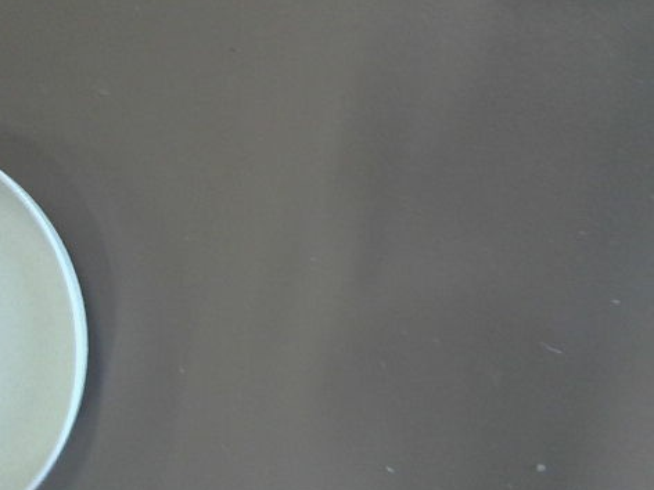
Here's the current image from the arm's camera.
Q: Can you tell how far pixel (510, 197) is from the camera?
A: About 27.1cm.
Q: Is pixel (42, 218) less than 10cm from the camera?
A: No.
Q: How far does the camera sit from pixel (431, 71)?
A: About 27.9cm.
